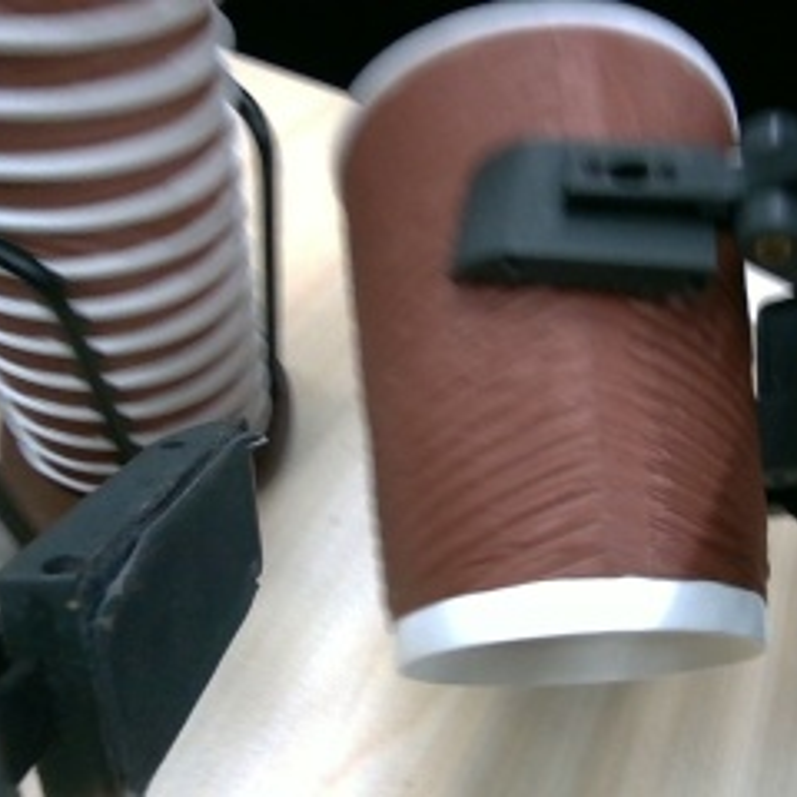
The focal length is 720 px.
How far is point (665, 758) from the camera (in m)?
0.233
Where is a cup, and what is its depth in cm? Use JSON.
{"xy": [562, 420], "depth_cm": 11.2}
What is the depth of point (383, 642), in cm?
24.4
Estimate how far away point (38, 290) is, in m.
0.169
